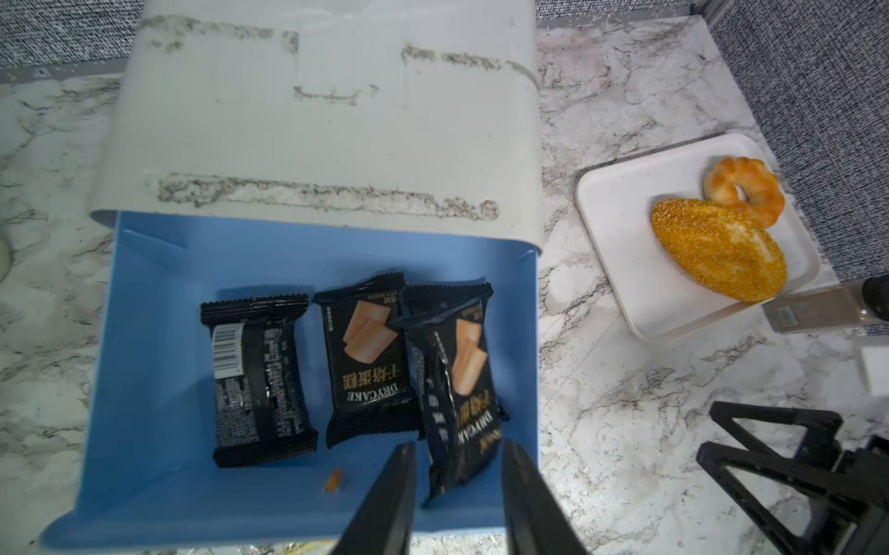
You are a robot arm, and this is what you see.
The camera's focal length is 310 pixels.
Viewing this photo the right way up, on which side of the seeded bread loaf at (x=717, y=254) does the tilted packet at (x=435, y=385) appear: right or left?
Left.
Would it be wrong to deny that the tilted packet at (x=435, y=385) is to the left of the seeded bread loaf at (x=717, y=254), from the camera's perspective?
Yes.
